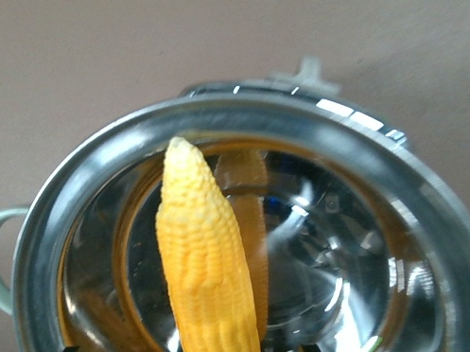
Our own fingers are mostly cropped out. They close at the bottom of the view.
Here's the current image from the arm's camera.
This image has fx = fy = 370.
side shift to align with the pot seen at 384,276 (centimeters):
10.8 right
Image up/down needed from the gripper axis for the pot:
up
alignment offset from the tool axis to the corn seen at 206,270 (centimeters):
0.6 right / 3.6 up
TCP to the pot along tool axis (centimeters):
4.9
